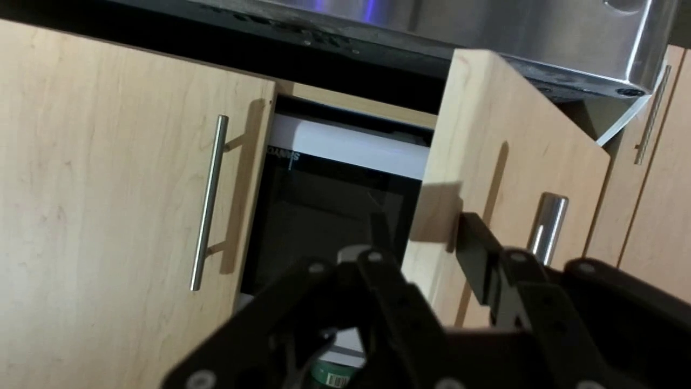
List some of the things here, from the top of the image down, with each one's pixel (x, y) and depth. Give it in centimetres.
- stainless steel appliance: [569, 49]; 36.9 cm
- wooden cabinet door: [105, 148]; 46.0 cm
- wooden cabinet door: [631, 155]; 48.2 cm
- black white microwave: [328, 173]; 49.8 cm

